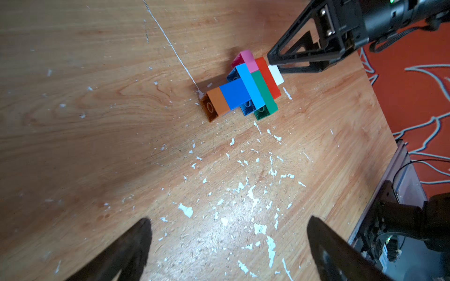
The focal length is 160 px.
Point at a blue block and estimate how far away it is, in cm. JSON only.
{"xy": [235, 93], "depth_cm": 20.6}
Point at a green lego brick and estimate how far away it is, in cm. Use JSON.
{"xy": [269, 108], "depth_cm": 22.8}
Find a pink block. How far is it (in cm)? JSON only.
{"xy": [246, 57], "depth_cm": 22.6}
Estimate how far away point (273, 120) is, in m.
0.28
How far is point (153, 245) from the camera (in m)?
0.17
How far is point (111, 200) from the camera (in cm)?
15.7
